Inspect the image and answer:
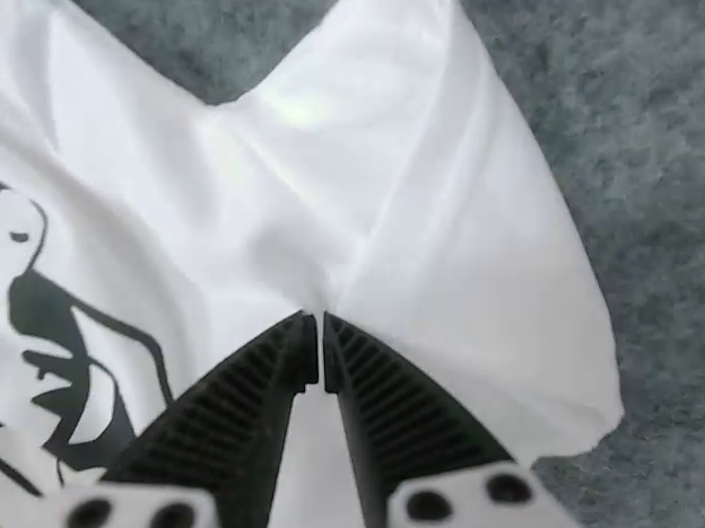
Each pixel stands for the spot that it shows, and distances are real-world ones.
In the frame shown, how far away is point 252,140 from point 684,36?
0.094m

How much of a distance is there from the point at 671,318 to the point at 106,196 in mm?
150

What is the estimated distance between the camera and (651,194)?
0.116 m

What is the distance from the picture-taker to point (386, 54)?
10.9 centimetres

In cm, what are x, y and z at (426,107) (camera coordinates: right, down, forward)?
(1.6, -3.4, 11.2)

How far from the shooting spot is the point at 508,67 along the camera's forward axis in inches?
4.26

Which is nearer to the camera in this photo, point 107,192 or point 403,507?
point 403,507

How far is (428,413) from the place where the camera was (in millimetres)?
94

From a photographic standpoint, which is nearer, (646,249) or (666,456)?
(646,249)

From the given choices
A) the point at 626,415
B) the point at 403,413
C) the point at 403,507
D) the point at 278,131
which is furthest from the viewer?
the point at 626,415

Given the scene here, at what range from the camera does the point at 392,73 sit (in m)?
0.111

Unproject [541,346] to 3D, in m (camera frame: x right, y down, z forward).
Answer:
(0.049, 0.021, 0.133)

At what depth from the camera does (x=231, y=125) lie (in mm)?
124

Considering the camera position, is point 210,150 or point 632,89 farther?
point 210,150

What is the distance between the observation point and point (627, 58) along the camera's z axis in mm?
104

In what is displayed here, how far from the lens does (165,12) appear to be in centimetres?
11.3

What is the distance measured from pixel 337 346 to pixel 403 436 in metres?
0.029

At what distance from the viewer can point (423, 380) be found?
0.333ft

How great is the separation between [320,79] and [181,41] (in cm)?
3.3

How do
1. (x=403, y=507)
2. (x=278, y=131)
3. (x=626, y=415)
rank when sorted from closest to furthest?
(x=403, y=507) → (x=278, y=131) → (x=626, y=415)

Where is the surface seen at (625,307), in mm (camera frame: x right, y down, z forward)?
(69, 11, 131)

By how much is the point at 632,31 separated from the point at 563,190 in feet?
0.113

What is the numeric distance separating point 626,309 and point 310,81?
9.6 cm
